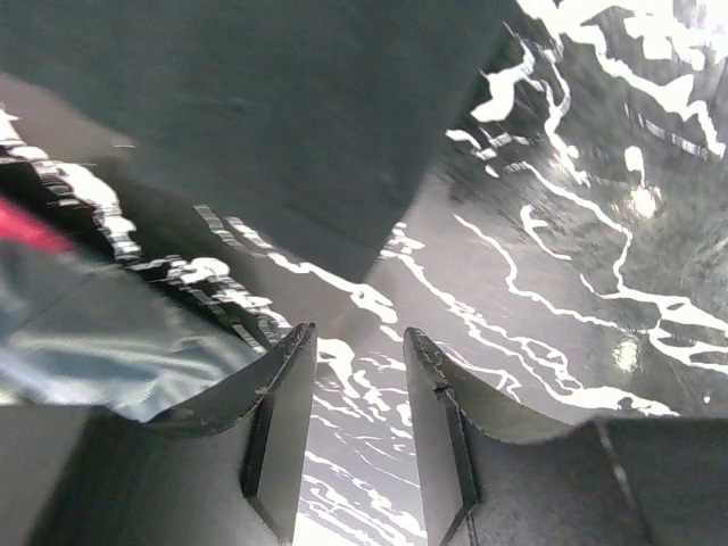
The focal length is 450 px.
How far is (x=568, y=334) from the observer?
193mm

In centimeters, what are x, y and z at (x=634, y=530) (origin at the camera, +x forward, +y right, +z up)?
(2.9, 1.8, -1.7)

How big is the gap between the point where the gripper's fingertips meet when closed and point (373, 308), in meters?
0.069

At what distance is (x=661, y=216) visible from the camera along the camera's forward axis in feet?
0.489

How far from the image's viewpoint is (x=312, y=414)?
0.300m

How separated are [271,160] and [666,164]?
0.461ft

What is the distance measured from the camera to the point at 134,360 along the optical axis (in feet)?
0.718

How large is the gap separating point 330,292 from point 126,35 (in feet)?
0.440

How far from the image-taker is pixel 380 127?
159 mm

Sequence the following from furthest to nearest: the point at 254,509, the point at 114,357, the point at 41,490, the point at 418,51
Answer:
the point at 114,357 → the point at 418,51 → the point at 254,509 → the point at 41,490

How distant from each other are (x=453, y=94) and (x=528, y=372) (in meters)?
0.137

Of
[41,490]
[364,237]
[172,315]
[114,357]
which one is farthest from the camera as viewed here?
[172,315]

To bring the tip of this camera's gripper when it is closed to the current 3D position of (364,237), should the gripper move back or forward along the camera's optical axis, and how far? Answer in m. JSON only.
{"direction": "forward", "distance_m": 0.042}

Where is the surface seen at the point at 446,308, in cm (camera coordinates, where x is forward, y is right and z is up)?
(20.4, 3.7, -1.5)

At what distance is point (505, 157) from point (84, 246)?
23.0 centimetres

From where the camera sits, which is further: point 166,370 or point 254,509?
point 166,370

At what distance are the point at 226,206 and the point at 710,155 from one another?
0.601ft

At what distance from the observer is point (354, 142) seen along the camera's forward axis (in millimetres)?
165

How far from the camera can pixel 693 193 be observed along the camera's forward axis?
14.1 centimetres

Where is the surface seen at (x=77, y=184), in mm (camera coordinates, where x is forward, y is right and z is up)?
(225, -147, 47)

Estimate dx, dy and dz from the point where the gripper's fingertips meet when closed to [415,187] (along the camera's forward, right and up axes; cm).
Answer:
(2.0, 2.1, 5.4)

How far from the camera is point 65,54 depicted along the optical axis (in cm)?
17.8

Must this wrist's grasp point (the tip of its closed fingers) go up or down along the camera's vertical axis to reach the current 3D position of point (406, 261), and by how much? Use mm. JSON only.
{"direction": "up", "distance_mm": 26}

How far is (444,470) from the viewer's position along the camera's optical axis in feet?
0.253

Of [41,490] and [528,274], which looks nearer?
[41,490]

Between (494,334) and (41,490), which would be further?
(494,334)

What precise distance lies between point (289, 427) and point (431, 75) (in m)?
0.114
